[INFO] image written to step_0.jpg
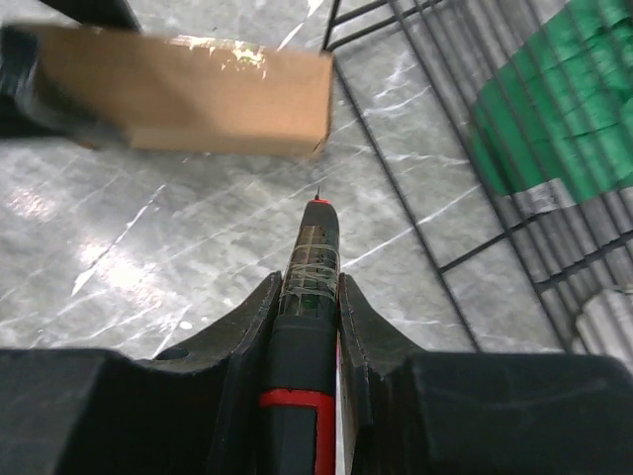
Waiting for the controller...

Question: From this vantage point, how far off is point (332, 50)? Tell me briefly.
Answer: I'd say 32.5 centimeters.

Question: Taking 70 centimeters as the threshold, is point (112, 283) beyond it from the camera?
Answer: no

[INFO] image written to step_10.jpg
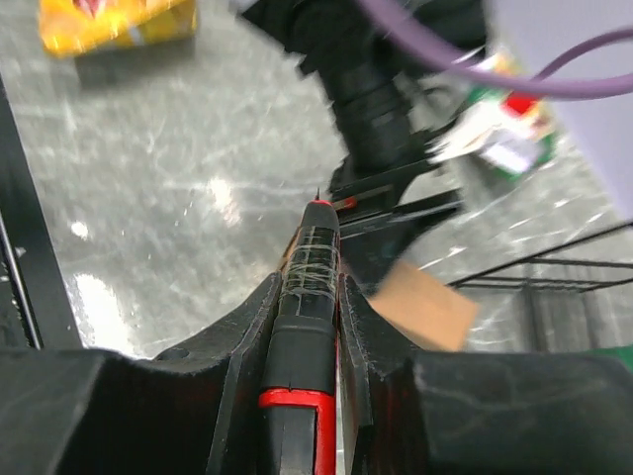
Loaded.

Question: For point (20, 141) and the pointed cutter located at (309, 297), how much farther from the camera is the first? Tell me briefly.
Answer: Point (20, 141) is 28.6 centimeters farther back.

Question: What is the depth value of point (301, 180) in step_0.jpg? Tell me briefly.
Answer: That's 33.0 centimeters.

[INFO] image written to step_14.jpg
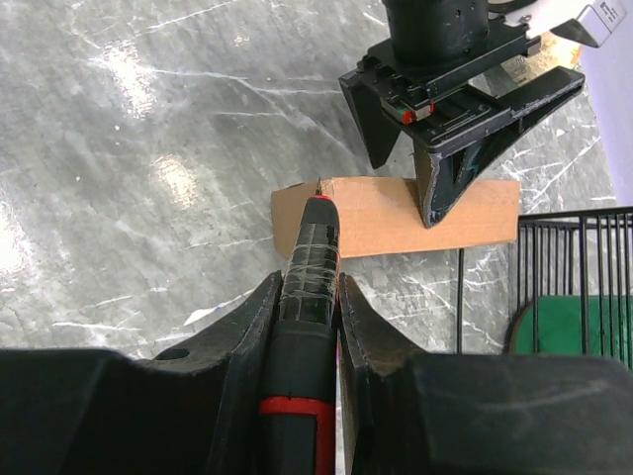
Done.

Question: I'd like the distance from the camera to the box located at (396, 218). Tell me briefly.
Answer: Somewhere near 26.8 centimeters.

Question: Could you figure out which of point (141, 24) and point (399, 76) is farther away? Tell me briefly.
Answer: Point (141, 24) is farther.

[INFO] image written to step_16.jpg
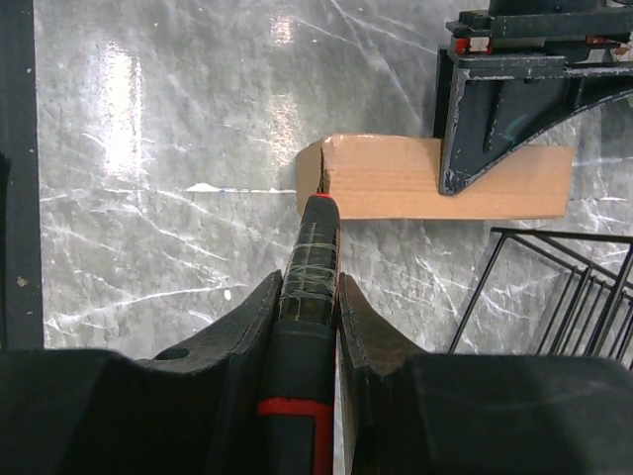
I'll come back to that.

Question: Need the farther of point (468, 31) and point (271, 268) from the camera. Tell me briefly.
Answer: Probably point (271, 268).

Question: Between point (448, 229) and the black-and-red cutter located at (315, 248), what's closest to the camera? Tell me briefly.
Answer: The closer one is the black-and-red cutter located at (315, 248).

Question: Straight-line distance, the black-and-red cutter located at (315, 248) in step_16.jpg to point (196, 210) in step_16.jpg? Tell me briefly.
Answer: Just about 19.1 centimeters.

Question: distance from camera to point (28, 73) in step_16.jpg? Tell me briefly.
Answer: I'd say 27.5 centimeters.

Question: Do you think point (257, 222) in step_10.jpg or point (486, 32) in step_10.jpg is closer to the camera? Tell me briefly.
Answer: Closer: point (486, 32) in step_10.jpg

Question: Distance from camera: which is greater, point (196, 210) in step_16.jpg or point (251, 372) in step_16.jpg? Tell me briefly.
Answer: My answer is point (196, 210) in step_16.jpg.

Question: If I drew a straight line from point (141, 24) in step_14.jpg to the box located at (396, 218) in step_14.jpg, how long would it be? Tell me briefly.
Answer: roughly 23.4 centimeters

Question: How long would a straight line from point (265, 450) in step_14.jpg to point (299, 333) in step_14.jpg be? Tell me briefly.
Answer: Roughly 3.1 centimeters in a straight line.

